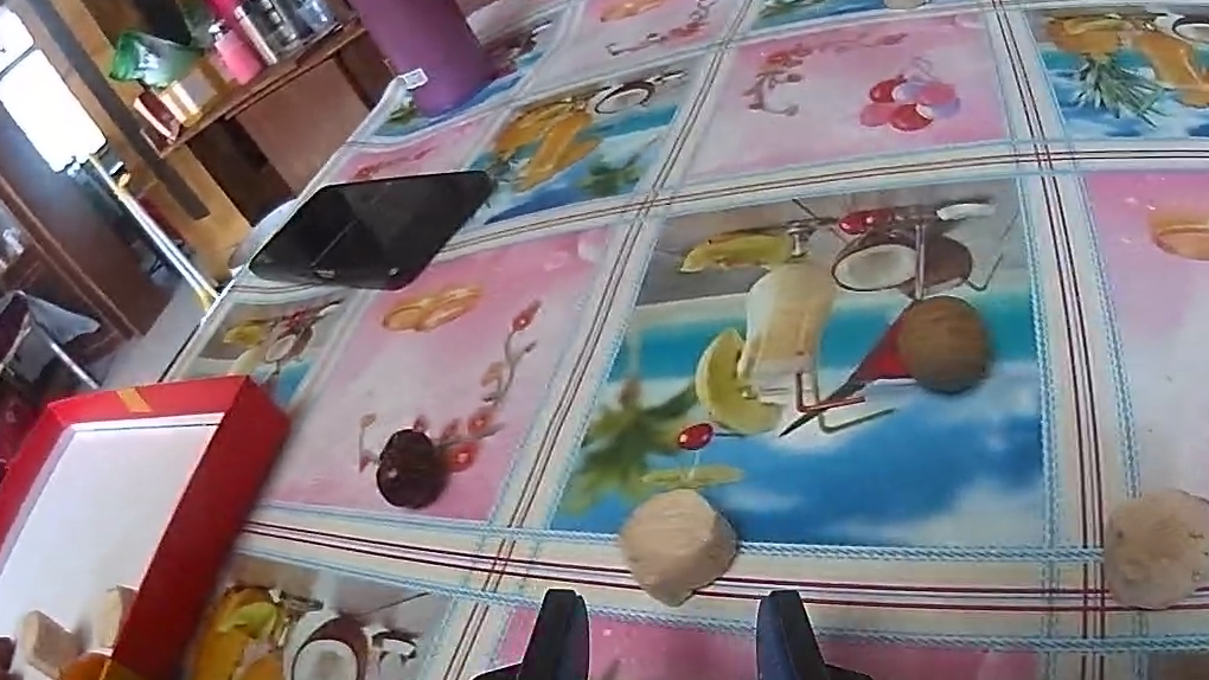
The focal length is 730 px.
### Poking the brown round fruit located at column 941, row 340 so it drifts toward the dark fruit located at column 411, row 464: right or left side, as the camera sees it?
right

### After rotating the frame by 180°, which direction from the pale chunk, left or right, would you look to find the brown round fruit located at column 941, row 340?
left

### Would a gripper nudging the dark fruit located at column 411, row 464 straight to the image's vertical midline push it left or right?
right

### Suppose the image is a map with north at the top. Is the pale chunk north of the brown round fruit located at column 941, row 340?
no

